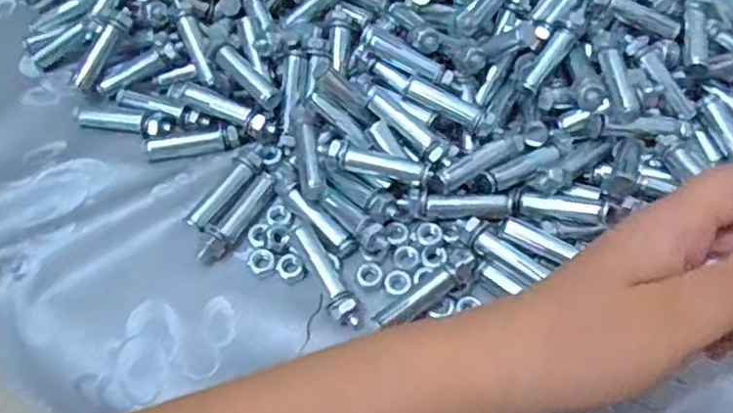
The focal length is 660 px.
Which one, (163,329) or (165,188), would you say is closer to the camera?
(163,329)

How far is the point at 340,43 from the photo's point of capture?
1.192 feet

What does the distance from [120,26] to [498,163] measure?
22.6cm

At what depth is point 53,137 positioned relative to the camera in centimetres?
36.5

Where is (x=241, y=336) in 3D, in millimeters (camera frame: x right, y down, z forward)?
(-57, 60, 304)

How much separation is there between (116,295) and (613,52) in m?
0.272

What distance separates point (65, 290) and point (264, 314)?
94 mm

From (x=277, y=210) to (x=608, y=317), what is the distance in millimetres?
181

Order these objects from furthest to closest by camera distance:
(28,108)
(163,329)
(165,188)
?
(28,108)
(165,188)
(163,329)

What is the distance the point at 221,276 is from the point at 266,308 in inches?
1.09

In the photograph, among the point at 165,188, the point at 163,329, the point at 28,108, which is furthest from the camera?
the point at 28,108

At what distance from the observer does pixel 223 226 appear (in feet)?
1.072

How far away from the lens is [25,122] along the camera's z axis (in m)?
0.368

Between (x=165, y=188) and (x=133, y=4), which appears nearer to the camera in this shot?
(x=165, y=188)

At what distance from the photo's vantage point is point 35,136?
0.364 m

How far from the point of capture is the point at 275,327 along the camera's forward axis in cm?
30.7

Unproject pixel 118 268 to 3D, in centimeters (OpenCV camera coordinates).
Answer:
(-11.9, 3.0, 31.9)

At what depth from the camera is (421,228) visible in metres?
0.321

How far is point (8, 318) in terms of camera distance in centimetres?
31.5

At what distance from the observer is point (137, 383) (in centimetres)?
29.5

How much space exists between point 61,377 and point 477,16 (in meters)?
0.280

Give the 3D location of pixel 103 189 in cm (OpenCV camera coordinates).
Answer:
(-13.7, -0.9, 34.6)

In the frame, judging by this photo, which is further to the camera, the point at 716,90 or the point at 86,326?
the point at 716,90
